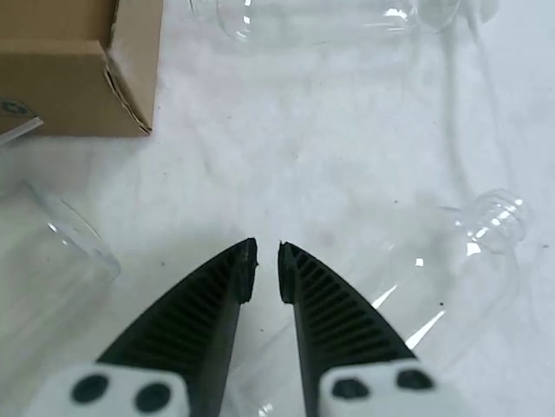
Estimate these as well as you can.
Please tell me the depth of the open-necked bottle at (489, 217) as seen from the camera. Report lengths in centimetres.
around 20.4 centimetres
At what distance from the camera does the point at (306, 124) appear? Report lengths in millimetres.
around 214 millimetres
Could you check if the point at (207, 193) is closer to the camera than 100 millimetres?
nope
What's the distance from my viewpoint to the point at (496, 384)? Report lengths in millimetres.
around 178 millimetres
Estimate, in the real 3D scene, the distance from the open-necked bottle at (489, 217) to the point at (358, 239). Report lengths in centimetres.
around 7.1 centimetres
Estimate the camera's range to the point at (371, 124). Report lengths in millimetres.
around 219 millimetres
